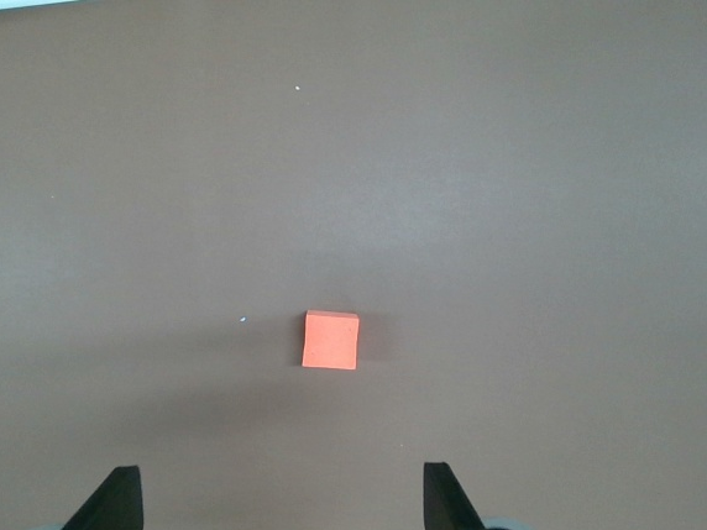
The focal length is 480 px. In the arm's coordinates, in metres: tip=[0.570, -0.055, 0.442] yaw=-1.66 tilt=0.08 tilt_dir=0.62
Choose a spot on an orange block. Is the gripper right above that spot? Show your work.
Orange block: pixel (331, 332)
Spot straight below the gripper: (319, 330)
Error right in the image ≈ 0.014 m
Error up in the image ≈ -0.004 m
Image right, in the arm's axes = (cos(yaw), sin(yaw)) = (cos(-1.66), sin(-1.66)) = (-0.089, -0.996)
Image up, in the arm's axes = (-sin(yaw), cos(yaw)) = (0.996, -0.089)
Move = error right × image right + error up × image up = 0.014 × (-0.089, -0.996) + (-0.004) × (0.996, -0.089) = (-0.005, -0.014) m
New position = tip + move = (0.570, -0.055) + (-0.005, -0.014) = (0.565, -0.069) m
Length of the move = √((-0.005)² + (-0.014)²) = 0.015 m
Lined up (within 0.02 m)? 0.015 < 0.02, so yes
